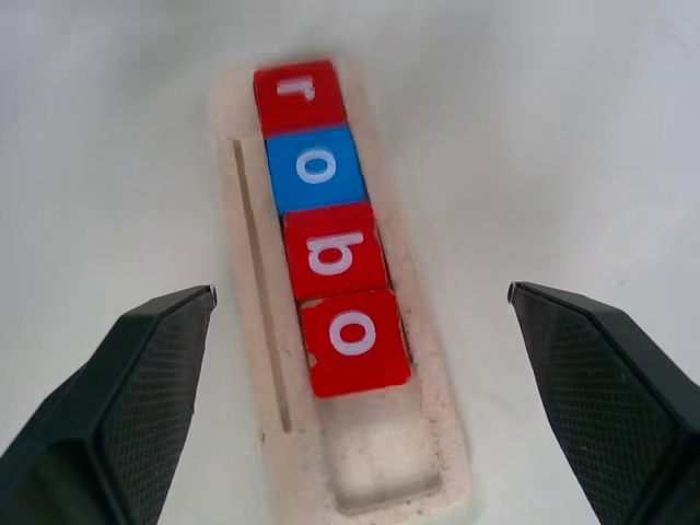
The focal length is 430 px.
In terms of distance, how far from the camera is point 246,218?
0.15 meters

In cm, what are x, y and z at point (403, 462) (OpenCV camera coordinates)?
(1.7, 5.9, 12.7)

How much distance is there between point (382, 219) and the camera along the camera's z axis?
6.01 inches

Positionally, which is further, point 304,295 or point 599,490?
point 304,295

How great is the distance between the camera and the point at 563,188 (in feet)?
0.52

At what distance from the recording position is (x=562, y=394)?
81 millimetres

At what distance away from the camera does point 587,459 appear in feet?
0.24

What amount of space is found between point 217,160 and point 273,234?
3.7cm

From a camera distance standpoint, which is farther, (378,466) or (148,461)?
(378,466)

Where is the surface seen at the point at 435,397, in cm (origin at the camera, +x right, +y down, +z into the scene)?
(2.8, 4.2, 13.3)

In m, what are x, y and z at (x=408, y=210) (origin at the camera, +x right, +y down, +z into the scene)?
(0.023, -0.018, 0.154)

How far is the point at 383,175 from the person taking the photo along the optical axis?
15.9 cm

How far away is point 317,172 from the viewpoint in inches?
5.94

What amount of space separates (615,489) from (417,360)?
0.07 metres

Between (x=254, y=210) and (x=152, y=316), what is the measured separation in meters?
0.08

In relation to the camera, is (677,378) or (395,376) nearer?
(677,378)

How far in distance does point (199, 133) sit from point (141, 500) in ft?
0.43

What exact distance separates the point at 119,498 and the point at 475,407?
0.333 feet

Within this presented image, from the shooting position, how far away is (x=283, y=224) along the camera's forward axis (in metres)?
0.15

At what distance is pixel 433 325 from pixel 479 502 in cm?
5.3

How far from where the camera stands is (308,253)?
14.0cm
